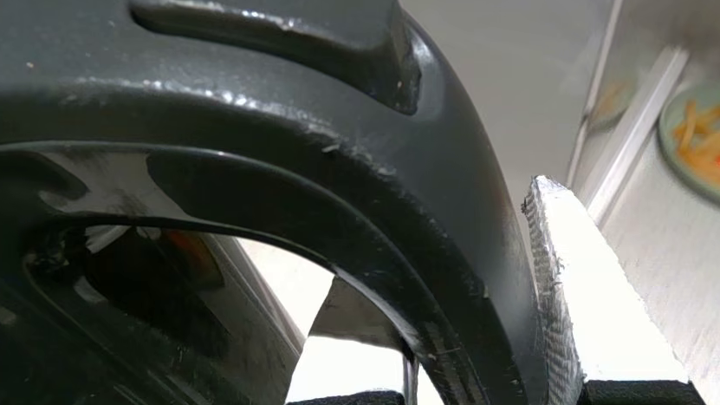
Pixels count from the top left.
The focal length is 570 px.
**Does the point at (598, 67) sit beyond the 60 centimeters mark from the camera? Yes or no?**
No

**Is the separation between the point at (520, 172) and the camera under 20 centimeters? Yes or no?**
No

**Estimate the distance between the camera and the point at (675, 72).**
58.4 centimeters

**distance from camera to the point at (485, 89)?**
29.0 centimeters

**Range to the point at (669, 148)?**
53.7 centimeters

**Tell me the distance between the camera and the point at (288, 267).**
50.5 centimeters

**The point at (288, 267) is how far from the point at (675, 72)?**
45.9 centimeters

